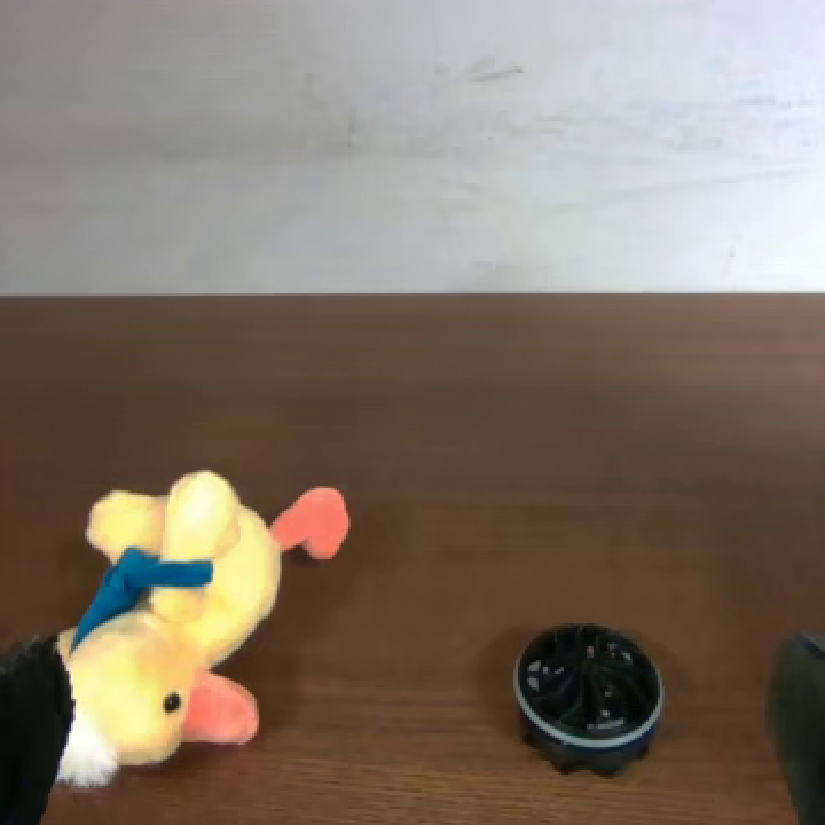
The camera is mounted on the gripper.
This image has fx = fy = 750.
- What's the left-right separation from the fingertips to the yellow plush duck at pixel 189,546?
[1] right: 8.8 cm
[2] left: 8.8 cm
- 2
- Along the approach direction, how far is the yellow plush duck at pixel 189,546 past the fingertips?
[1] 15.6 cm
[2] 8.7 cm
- 1
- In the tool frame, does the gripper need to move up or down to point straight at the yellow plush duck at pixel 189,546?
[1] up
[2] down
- 2
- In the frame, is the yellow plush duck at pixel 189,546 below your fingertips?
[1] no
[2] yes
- 1
